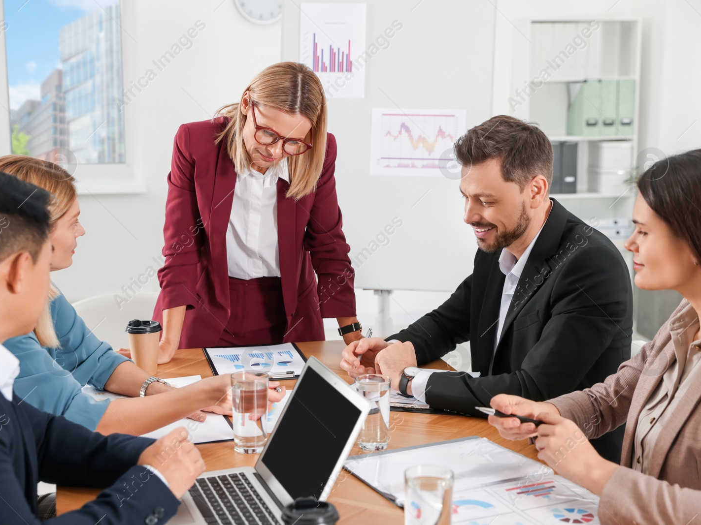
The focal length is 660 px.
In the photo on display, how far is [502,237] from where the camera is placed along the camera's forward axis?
1845 mm

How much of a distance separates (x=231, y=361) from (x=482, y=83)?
1.86m

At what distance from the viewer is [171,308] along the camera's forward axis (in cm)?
201

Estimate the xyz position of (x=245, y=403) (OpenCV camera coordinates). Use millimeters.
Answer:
(-206, 276, 1296)

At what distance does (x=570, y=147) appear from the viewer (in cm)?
422

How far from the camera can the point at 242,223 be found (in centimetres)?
213

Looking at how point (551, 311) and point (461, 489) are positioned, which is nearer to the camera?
point (461, 489)

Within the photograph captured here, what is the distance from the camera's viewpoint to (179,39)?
369 centimetres

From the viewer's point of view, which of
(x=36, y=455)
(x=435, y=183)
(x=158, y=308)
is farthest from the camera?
(x=435, y=183)

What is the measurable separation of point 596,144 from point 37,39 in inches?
135

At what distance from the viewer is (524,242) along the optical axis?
1.86m

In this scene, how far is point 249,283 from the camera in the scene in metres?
2.13

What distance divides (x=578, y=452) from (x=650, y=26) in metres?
3.91

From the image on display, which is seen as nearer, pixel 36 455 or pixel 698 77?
pixel 36 455

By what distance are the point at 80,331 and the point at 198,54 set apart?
96.0 inches

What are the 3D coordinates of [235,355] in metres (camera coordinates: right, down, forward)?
(-0.34, 0.27, 1.96)

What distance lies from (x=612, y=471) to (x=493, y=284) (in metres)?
0.96

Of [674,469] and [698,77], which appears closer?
[674,469]

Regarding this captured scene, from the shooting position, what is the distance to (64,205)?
5.13ft

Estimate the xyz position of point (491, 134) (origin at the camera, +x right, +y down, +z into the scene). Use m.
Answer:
(0.39, -0.35, 1.82)

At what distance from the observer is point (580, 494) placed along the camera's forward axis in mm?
1126

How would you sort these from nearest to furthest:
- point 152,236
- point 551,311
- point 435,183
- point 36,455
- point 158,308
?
point 36,455 → point 551,311 → point 158,308 → point 435,183 → point 152,236

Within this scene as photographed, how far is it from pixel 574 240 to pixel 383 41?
165 cm
